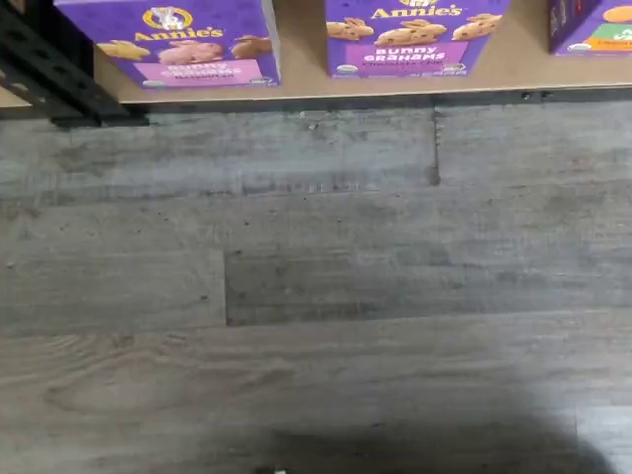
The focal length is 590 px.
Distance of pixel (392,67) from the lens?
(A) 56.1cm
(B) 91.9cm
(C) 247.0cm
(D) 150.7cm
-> A
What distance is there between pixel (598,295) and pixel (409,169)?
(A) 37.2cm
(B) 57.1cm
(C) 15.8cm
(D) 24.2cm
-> D
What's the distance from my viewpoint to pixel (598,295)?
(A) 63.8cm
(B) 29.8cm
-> A
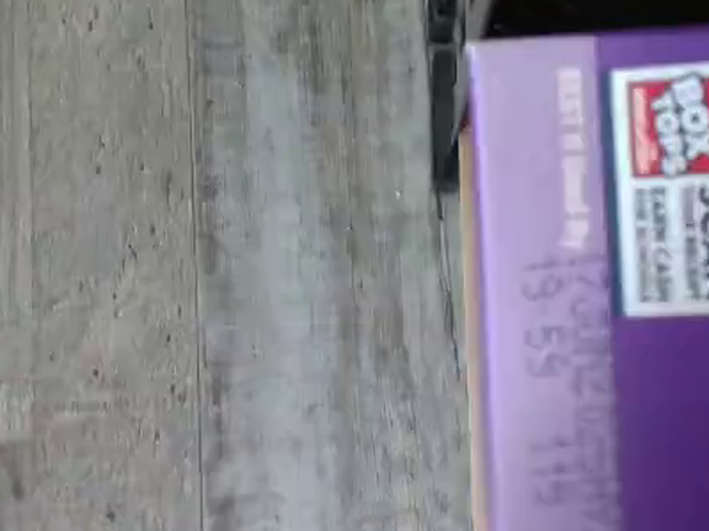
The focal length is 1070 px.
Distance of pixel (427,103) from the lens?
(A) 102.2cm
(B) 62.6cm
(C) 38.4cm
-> C
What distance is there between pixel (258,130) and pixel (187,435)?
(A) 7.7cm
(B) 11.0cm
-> B
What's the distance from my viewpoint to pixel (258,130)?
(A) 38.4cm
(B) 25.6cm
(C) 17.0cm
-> A
